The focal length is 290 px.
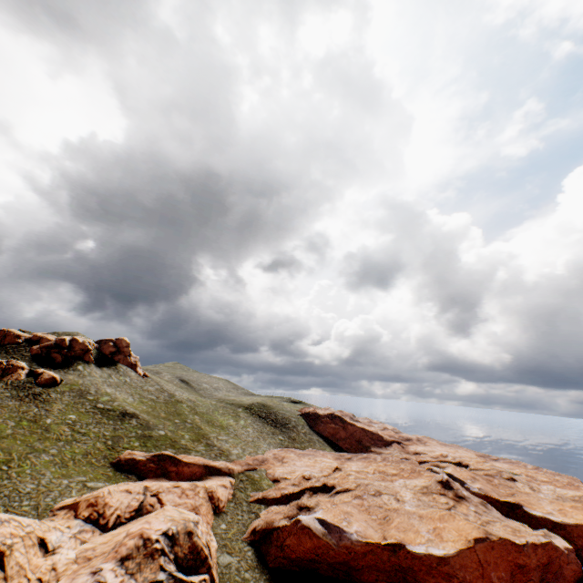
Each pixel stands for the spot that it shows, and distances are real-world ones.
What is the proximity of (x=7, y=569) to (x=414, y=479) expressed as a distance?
2239 inches

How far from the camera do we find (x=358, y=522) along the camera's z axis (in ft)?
116

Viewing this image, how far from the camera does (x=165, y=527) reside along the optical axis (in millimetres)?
27188

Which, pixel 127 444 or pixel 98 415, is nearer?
pixel 127 444

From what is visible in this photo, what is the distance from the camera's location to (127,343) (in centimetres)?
7562

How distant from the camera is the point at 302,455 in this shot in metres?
59.3

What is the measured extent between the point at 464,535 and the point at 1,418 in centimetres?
6329

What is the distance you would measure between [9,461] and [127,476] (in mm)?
13573

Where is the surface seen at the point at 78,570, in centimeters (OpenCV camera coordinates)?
(-1759, 2309, 2411)

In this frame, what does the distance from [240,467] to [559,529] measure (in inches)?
2031

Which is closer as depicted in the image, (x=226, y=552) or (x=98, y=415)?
(x=226, y=552)

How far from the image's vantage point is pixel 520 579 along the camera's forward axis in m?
33.5

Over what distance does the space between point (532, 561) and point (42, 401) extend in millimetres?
73646

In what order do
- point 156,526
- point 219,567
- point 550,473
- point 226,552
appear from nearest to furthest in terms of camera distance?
point 156,526 < point 219,567 < point 226,552 < point 550,473

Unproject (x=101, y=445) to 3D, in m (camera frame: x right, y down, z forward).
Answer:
(-29.24, 23.77, 44.88)

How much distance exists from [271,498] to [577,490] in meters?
75.2

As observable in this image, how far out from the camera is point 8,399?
1873 inches

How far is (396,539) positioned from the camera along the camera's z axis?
105 ft

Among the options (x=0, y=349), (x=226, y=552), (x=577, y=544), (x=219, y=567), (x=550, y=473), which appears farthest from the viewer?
(x=550, y=473)

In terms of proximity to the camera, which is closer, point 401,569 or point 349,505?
point 401,569

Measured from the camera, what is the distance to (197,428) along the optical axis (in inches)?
2343

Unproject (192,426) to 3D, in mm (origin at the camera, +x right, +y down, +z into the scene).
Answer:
(-20238, 27699, 59688)

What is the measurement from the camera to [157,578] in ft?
75.8
